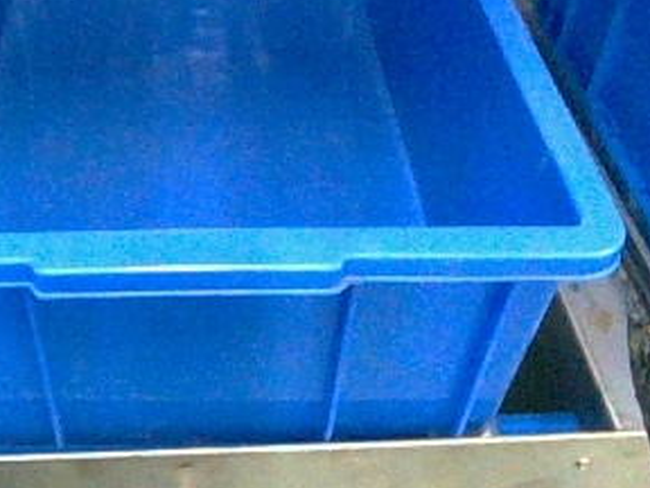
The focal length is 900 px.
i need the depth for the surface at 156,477 approximately 419 mm
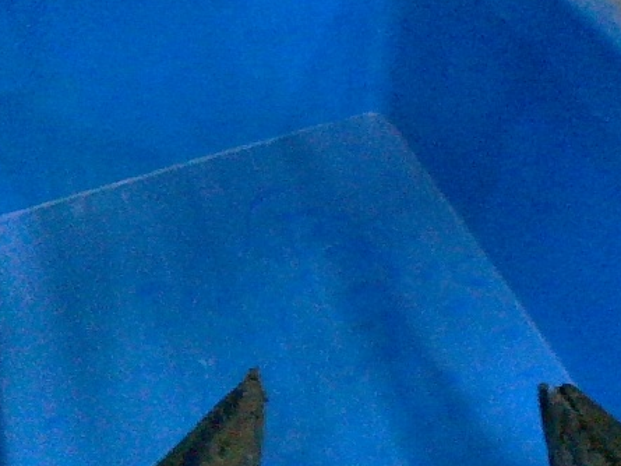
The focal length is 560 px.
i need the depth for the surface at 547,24 approximately 229 mm
